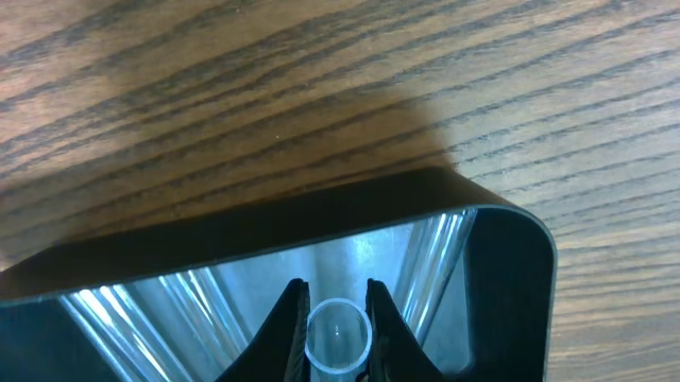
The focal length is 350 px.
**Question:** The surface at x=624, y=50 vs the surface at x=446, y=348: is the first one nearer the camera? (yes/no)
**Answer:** Yes.

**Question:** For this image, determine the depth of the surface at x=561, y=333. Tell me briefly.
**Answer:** Somewhere near 6.4 inches.

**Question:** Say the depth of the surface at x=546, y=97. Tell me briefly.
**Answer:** Roughly 4.6 inches from the viewpoint.

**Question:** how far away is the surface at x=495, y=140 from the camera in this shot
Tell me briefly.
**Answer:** 4.7 inches, roughly.

